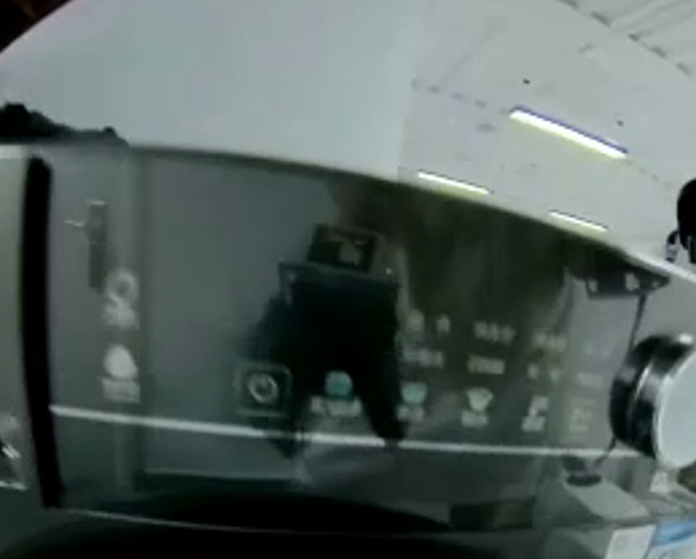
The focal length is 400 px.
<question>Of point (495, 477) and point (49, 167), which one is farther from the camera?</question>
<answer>point (495, 477)</answer>
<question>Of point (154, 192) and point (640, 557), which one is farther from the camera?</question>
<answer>point (640, 557)</answer>
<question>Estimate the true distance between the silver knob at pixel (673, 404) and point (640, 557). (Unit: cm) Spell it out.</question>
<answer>twelve centimetres</answer>
